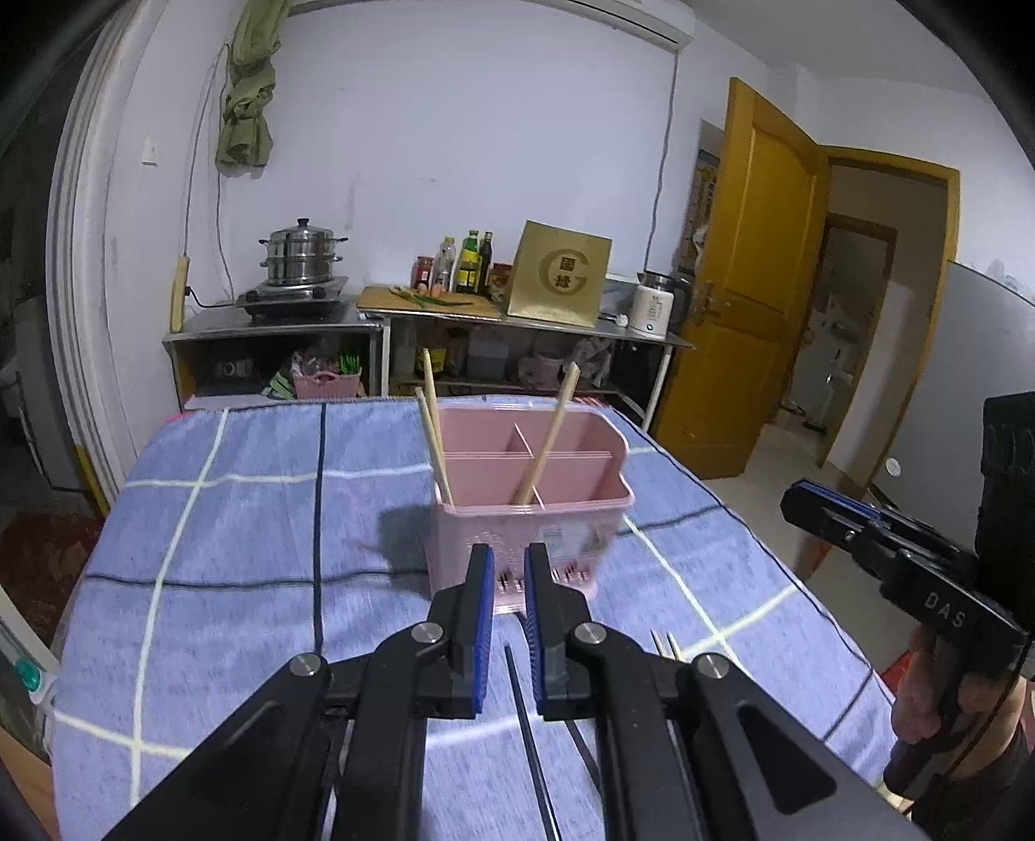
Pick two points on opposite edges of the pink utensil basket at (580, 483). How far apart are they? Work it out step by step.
Physical size ≈ 13.8 cm
Edges: (432, 507), (625, 510)
Size in pixels = √((625 − 432)² + (510 − 507)²) = 193 px
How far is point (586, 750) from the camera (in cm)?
21.3
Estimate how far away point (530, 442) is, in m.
0.345
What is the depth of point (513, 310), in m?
1.217
